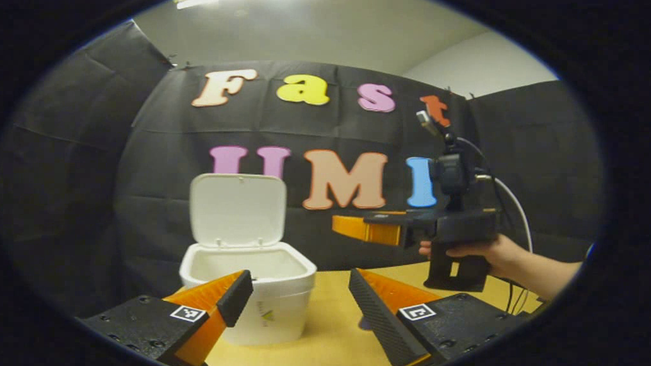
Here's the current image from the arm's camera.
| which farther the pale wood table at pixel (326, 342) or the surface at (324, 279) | surface at (324, 279) |
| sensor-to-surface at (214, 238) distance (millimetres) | 346 |
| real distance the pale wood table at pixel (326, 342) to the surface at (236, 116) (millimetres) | 973 |
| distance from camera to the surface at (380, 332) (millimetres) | 71 |
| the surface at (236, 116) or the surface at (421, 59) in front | surface at (236, 116) |
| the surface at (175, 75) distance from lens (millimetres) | 743 |
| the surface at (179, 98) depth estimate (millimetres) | 728 |
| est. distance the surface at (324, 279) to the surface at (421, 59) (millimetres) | 2291 |
